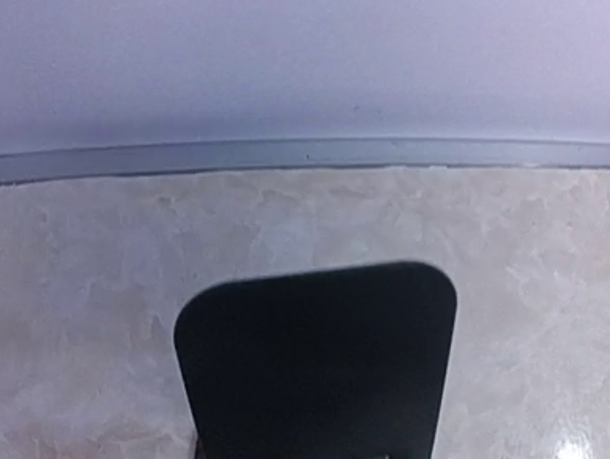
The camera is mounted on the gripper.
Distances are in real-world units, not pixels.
Operator: Any idea how far the spot at <137, 213> is from the spot at <278, 335>? Answer in a sentence.
Robot: It's about 7.2 in.
Operator: distance camera the spot at <16, 410>
Answer in a sentence.
Robot: It's roughly 8.8 in from the lens.
Operator: Which is further off, the spot at <582, 292> or the spot at <278, 335>? Tell me briefly.
Robot: Farther: the spot at <582, 292>
Operator: Would you say the spot at <368, 273> lies more than 3 in from where the camera is?
Robot: Yep
Operator: If you stretched a string from the spot at <66, 152> straight to the spot at <368, 273>, how long would it be? Answer in a sentence.
Robot: My estimate is 10.2 in.
Operator: Please report the distance between the lens and the spot at <137, 213>. Answer in a sentence.
Robot: I'd say 11.1 in.
